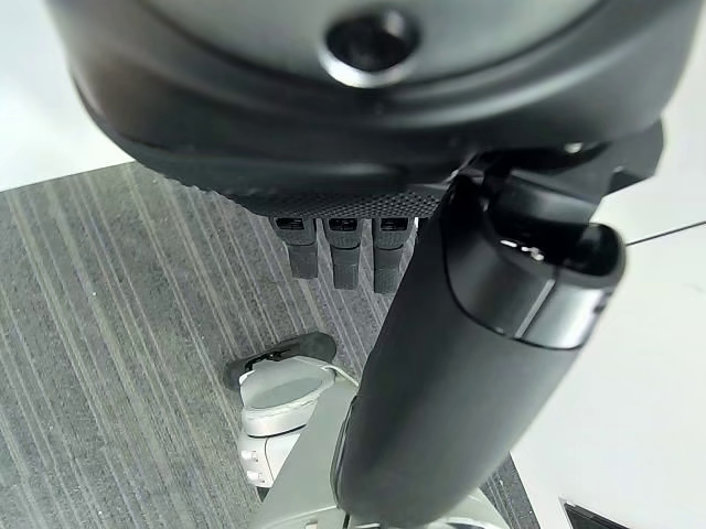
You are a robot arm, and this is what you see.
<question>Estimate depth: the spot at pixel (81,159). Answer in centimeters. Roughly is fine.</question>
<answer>50 cm.</answer>
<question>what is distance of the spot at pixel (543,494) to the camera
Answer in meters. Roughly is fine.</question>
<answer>0.62 m.</answer>
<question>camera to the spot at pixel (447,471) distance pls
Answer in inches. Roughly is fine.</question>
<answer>3 in.</answer>
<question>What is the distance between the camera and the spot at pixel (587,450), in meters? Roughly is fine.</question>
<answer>0.49 m.</answer>
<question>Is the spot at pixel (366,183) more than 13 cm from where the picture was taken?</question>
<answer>No.</answer>
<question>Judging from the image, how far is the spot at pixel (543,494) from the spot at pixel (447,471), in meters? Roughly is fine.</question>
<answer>0.72 m.</answer>
